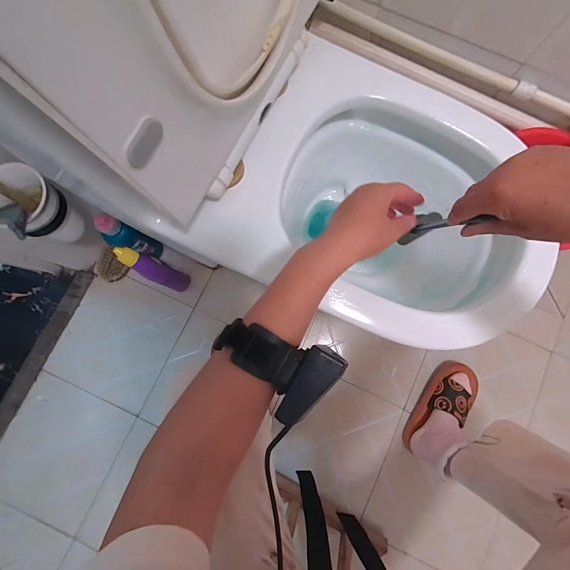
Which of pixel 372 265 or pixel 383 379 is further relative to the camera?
pixel 383 379

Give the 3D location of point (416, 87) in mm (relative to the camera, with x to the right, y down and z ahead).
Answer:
(194, -291, 432)

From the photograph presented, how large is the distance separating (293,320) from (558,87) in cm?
74.0

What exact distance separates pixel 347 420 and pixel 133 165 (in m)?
0.739

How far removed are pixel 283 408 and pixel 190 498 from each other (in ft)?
0.296

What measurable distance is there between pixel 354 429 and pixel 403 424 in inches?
4.78

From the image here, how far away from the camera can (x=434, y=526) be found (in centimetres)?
70.1

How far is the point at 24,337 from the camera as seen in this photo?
68.3 centimetres

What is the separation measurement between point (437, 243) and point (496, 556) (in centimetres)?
74.0

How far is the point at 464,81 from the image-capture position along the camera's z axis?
0.621 meters

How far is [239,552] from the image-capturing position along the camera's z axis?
0.924ft

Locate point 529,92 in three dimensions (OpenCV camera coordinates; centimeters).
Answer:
(48.6, -38.2, 58.2)

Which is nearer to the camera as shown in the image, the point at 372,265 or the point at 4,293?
the point at 372,265

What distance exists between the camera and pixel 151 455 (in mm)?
228

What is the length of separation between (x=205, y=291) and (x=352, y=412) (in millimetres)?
494

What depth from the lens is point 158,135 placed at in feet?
0.742

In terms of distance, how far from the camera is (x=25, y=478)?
690 mm

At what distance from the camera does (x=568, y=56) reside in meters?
0.529

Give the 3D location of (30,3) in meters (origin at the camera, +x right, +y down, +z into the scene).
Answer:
(-0.116, -0.129, 0.134)

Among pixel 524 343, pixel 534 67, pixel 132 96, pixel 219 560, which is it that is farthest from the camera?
pixel 524 343

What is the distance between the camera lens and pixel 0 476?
673mm

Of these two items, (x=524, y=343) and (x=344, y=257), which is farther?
(x=524, y=343)

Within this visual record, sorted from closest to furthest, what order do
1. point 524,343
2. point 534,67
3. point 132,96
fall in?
1. point 132,96
2. point 534,67
3. point 524,343
